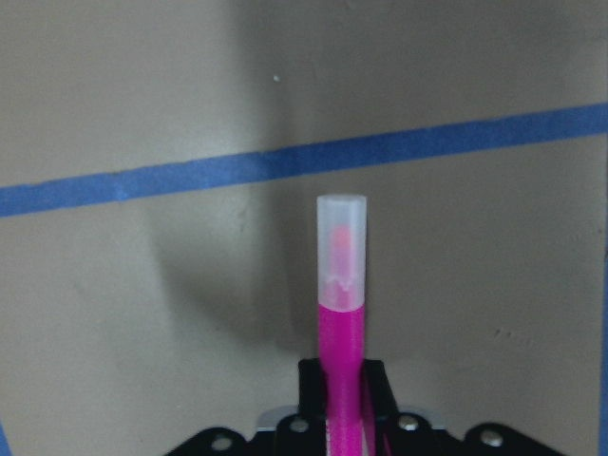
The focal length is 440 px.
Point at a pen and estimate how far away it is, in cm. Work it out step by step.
Position in the image: (340, 213)
Edges: (319, 325), (363, 325)
Size in pixels = 363 − 319 = 44 px
Actual size ≈ 1.4 cm
Distance = focal length × actual size ÷ size in pixels = 440 × 1.4 ÷ 44 = 14.0 cm
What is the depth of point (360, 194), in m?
0.151
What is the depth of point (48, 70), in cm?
14.3
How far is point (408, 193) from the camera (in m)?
0.152
